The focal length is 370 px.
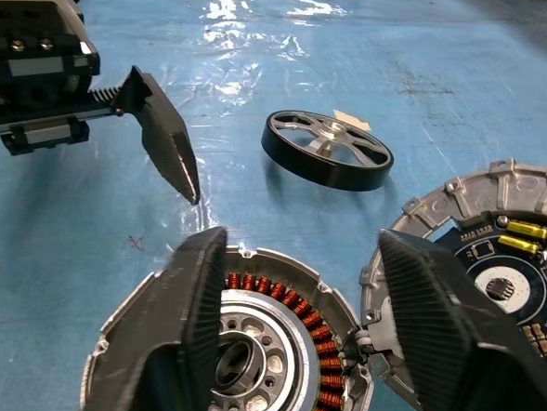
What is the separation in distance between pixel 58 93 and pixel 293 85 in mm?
215

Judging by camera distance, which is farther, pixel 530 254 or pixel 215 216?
pixel 215 216

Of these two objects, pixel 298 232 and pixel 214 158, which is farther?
pixel 214 158

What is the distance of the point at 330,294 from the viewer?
0.479 feet

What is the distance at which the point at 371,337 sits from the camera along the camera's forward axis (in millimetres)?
129

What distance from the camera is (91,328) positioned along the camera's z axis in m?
0.16

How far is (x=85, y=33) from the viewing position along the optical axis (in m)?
0.17

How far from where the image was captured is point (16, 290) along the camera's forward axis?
171 millimetres

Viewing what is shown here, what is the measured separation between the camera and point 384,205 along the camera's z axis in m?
0.23

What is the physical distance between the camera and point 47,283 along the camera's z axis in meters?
0.17

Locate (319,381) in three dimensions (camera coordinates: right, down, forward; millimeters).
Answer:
(15, 60, 125)

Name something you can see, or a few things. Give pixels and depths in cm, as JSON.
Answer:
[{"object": "housing", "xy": [248, 369], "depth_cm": 12.5}]

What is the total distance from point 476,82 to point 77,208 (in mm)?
370

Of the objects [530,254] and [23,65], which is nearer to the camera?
[530,254]

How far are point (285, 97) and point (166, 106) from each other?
16.9 cm

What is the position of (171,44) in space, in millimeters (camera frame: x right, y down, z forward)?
(-108, -170, 384)

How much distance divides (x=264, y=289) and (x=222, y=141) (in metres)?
0.15

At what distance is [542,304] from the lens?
0.358 feet
